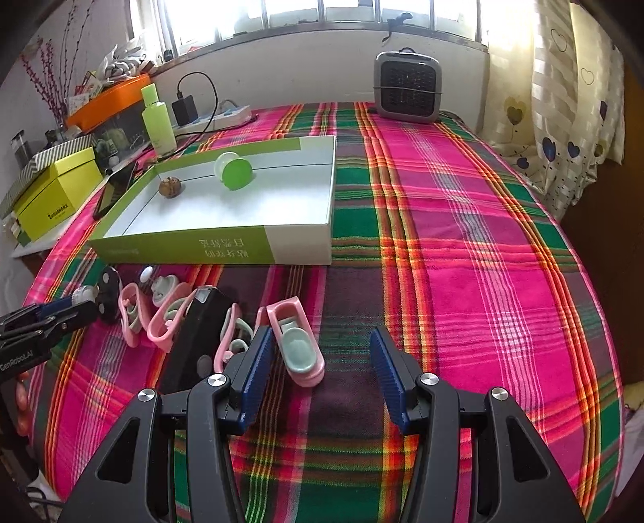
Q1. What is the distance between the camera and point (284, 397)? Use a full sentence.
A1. Point (284, 397) is at a depth of 114 mm.

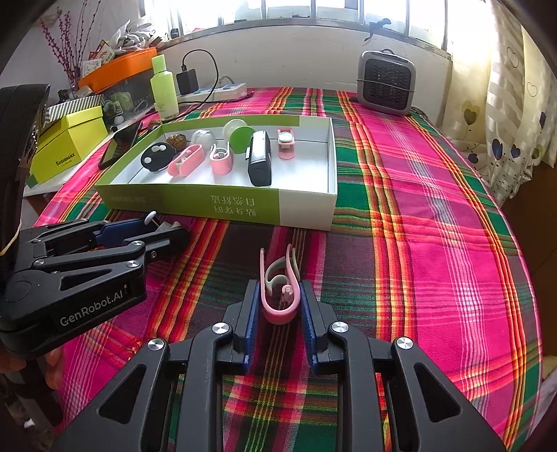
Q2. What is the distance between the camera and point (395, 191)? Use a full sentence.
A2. Point (395, 191) is at a depth of 186 mm.

